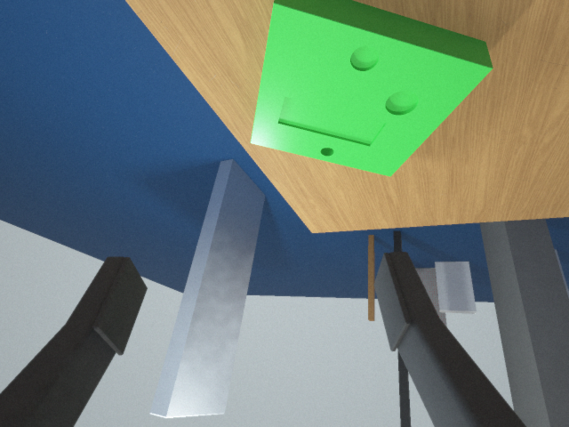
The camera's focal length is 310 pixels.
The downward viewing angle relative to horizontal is 27°.
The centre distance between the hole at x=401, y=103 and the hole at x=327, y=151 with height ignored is 117 millimetres.
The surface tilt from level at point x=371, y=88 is 0°.
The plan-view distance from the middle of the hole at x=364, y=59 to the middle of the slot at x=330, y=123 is 91 millimetres.
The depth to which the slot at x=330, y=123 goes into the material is 4 millimetres.
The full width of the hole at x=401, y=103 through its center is 34 millimetres.
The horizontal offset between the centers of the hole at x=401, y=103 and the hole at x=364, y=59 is 71 millimetres.
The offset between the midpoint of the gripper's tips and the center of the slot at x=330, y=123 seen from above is 183 millimetres.
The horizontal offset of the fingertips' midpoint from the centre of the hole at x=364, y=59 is 106 millimetres.
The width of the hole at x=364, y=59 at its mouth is 27 millimetres.
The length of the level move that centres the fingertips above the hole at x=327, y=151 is 236 millimetres.
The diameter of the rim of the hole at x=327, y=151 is 18 millimetres.
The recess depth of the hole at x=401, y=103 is 5 millimetres.
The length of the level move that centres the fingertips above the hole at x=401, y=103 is 176 millimetres.
